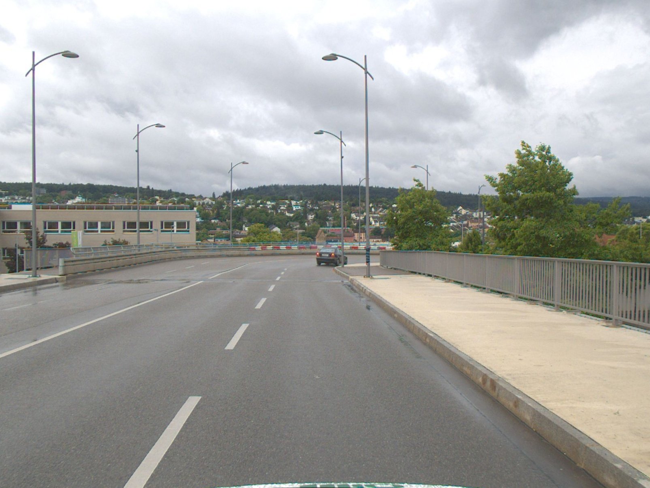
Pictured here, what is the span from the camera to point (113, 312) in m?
14.0

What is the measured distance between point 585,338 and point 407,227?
29.5 metres

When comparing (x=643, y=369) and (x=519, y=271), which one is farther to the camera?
(x=519, y=271)

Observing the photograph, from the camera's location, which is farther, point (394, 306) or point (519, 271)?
point (519, 271)

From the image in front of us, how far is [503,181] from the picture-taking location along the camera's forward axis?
2959 cm

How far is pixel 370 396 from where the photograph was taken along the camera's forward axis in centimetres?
669

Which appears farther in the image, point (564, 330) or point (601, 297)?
point (601, 297)

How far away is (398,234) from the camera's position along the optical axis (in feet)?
128

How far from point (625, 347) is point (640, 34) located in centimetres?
520

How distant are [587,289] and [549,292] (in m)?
1.82

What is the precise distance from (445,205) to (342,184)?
7.36m

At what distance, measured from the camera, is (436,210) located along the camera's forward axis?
39507mm

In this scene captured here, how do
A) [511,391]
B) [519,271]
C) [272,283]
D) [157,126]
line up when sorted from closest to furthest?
1. [511,391]
2. [519,271]
3. [272,283]
4. [157,126]

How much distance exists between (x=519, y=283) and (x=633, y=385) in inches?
370

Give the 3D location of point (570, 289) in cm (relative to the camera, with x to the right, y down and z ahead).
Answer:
(467, 83, 1252)

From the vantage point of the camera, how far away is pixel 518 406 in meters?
6.10

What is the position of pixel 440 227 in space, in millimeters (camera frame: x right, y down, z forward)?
(6801, -899, 38517)

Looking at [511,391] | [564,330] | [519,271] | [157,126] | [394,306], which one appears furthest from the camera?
[157,126]

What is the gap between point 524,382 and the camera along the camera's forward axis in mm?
6429

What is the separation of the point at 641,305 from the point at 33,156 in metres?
23.2

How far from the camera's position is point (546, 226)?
91.6ft

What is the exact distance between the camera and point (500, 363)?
7.55 meters

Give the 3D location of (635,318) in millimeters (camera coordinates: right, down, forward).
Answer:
(4722, 1075, 10028)
